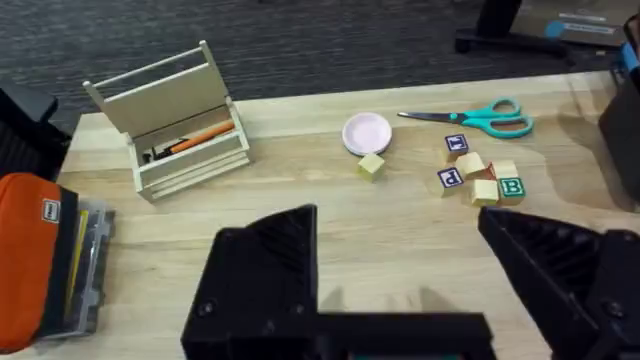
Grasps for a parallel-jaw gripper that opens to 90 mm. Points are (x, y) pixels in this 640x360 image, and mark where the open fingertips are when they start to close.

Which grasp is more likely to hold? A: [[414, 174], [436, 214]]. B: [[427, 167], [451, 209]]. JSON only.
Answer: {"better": "B", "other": "misses"}

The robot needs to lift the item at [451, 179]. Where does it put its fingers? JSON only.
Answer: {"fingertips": [[426, 171], [462, 205]]}

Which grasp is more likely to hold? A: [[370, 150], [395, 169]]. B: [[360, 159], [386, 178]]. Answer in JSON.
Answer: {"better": "B", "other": "slips"}

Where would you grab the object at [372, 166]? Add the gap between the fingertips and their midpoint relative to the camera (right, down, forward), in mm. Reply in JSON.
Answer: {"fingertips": [[358, 154], [381, 190]], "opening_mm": 76, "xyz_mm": [83, -19, 575]}

